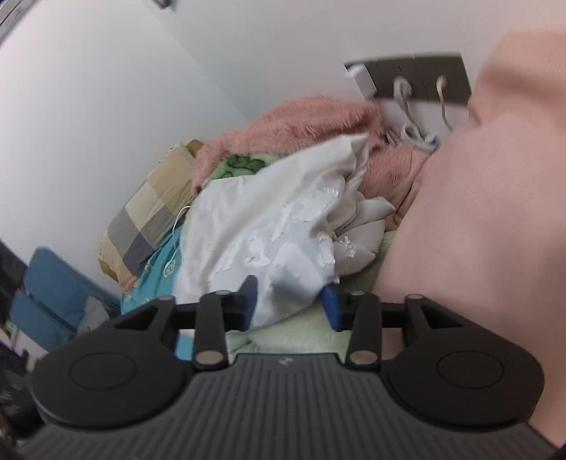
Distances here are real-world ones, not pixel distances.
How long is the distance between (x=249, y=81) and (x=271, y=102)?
12.3 centimetres

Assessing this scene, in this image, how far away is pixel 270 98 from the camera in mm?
897

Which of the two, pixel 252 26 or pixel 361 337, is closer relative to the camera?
pixel 361 337

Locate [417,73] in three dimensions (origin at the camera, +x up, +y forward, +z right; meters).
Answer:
(0.236, 0.343, 0.210)

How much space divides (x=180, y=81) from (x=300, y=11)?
0.91 m

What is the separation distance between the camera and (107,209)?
112.9 centimetres

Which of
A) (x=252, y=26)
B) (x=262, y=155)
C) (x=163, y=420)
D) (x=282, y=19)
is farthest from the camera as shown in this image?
(x=252, y=26)

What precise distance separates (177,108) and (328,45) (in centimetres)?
94.2

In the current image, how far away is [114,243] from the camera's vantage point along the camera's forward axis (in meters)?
1.02

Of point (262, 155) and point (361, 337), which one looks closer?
point (361, 337)

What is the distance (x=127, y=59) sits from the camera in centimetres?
92.9

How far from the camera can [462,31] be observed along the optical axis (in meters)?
0.22

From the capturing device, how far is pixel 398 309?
0.09 meters

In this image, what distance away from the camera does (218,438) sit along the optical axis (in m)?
0.03

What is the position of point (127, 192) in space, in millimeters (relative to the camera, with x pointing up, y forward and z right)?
(132, 1154, -813)

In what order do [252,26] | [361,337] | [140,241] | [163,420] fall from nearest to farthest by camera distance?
1. [163,420]
2. [361,337]
3. [252,26]
4. [140,241]

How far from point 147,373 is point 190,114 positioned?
1337mm

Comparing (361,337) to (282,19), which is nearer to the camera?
(361,337)

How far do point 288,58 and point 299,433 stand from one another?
2.386 feet

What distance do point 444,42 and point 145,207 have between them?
1155 mm

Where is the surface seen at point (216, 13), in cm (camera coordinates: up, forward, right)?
(63.2, 60.5, -22.0)

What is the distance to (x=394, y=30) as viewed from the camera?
1.024 ft

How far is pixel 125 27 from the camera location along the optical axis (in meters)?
0.84
